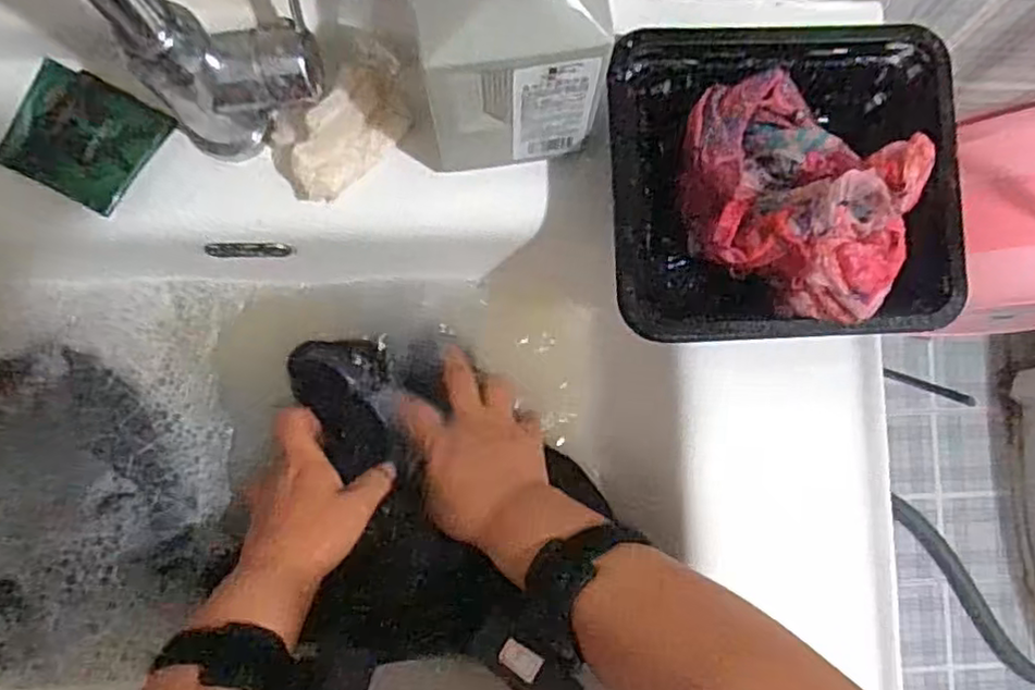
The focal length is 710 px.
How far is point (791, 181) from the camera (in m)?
0.35
